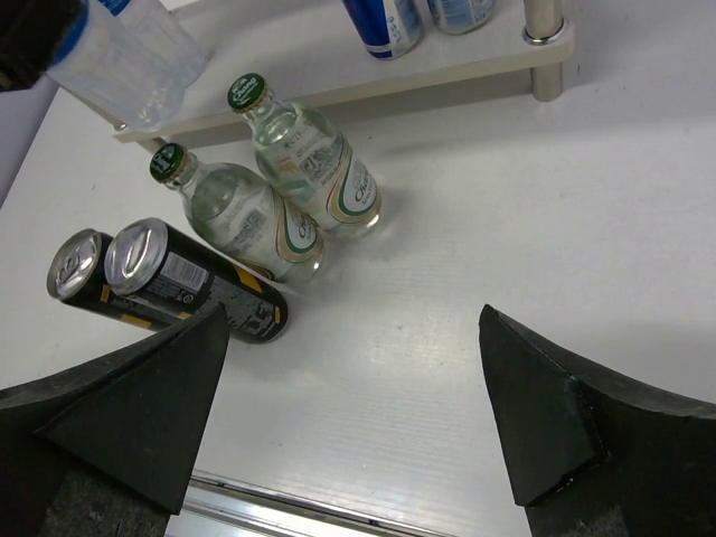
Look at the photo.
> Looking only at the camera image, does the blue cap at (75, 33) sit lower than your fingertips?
No.
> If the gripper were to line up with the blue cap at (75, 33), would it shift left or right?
left
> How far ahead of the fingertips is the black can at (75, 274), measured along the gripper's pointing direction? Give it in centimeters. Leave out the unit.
10.6
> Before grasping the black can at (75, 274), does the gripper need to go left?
Yes.
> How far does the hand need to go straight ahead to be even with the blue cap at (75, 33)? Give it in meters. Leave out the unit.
0.226
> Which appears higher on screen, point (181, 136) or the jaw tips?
Point (181, 136).
